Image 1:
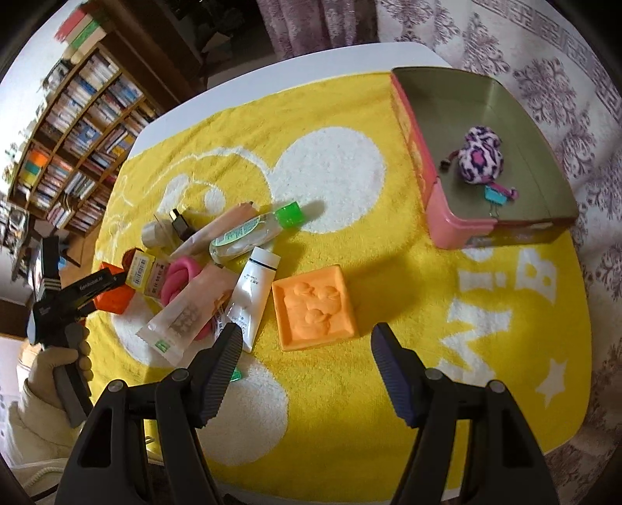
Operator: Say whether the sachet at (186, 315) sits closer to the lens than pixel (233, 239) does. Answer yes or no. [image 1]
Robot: Yes.
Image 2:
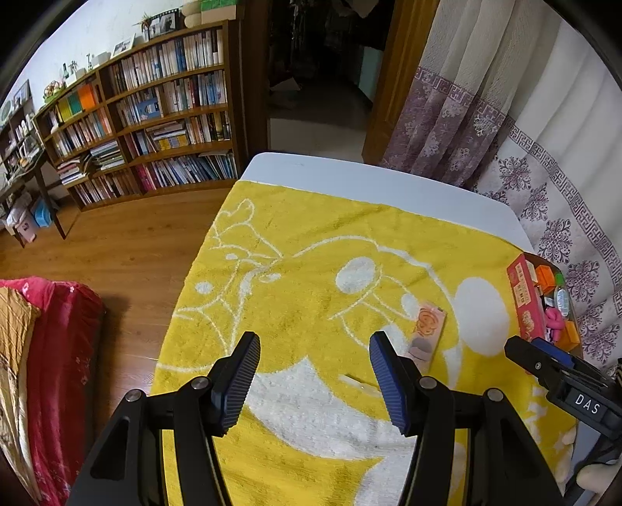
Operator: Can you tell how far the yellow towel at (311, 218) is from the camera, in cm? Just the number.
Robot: 41.5
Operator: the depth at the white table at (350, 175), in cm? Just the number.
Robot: 51.1
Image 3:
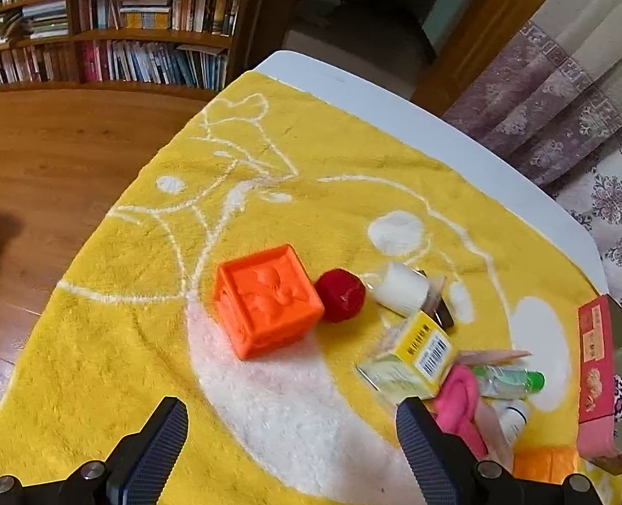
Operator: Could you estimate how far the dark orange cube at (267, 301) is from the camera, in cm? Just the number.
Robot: 20.0
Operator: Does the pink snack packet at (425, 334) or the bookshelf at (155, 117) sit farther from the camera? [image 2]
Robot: bookshelf
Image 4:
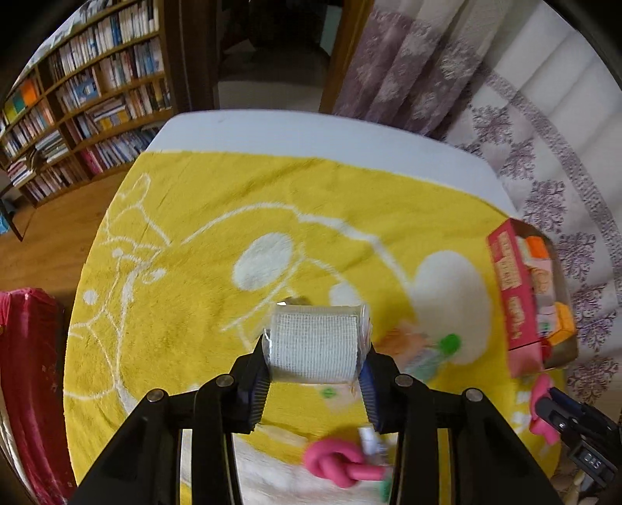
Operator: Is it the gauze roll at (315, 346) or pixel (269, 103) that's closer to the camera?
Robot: gauze roll at (315, 346)
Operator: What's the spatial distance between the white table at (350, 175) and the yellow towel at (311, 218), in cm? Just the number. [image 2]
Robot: 18.1
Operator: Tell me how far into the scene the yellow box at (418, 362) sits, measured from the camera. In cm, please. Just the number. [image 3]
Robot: 20.7
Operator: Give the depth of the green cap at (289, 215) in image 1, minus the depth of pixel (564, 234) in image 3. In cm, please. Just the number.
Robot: -30.1
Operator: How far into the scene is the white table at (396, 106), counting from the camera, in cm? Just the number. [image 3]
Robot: 52.0
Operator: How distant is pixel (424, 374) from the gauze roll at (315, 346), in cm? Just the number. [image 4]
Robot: 16.3
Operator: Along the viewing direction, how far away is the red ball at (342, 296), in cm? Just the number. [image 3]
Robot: 23.8
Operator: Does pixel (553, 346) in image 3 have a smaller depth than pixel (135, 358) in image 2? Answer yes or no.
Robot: Yes.
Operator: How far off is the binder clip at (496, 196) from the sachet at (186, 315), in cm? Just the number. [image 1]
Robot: 30.8
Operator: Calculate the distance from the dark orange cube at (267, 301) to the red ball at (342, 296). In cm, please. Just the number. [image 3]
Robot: 6.1
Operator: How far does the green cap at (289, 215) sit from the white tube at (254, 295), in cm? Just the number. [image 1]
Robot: 7.9
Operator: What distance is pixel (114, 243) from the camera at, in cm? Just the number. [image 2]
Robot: 113.6
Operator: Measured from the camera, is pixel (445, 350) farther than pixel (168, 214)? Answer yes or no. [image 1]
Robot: No.
